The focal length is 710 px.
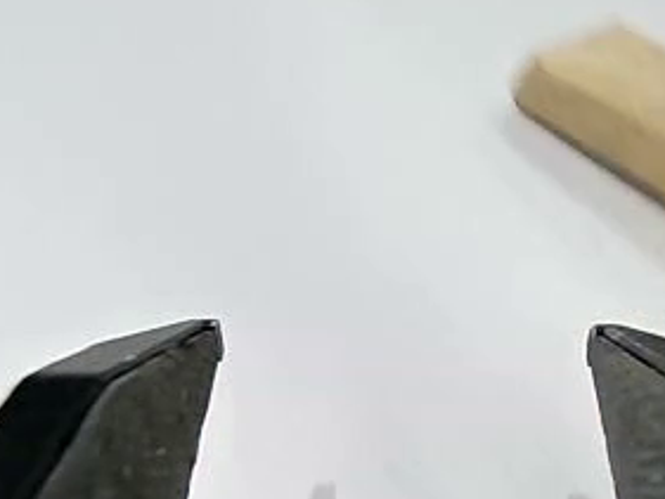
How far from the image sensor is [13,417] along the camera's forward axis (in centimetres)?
6.9

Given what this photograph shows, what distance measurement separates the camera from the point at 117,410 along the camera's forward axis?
0.074m

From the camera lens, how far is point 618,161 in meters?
0.205

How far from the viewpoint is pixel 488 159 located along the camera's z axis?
0.715 ft

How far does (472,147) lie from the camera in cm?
22.1

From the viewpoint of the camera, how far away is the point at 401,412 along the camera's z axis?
6.64 inches

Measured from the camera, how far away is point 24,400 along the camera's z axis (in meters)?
0.071

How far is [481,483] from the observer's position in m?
0.158

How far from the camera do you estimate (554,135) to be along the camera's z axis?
0.729ft
